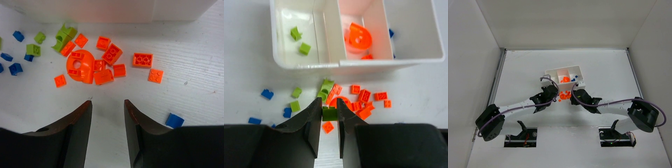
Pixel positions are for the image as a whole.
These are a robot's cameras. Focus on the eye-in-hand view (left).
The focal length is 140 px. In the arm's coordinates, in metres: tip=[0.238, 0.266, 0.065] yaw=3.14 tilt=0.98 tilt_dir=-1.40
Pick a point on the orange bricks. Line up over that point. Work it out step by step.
Orange bricks: pixel (112, 53)
Spot straight below the gripper: (116, 101)
Gap right in the image ≈ -0.001 m
Gap up in the image ≈ 0.063 m
Image right, in the arm's axes = (cos(yaw), sin(yaw)) = (cos(3.14), sin(3.14)) = (-1.000, 0.002)
Image up, in the arm's axes = (-sin(yaw), cos(yaw)) = (-0.002, -1.000)
Move = gap right × image right + gap up × image up = -0.001 × (-1.000, 0.002) + 0.063 × (-0.002, -1.000) = (0.001, -0.063) m
Target = tip + move = (0.238, 0.266) + (0.001, -0.063) = (0.239, 0.203) m
Distance to move = √(0.001² + (-0.063)²) = 0.063 m
Lined up to begin with (within 0.02 m)? 0.063 ≥ 0.02, so no
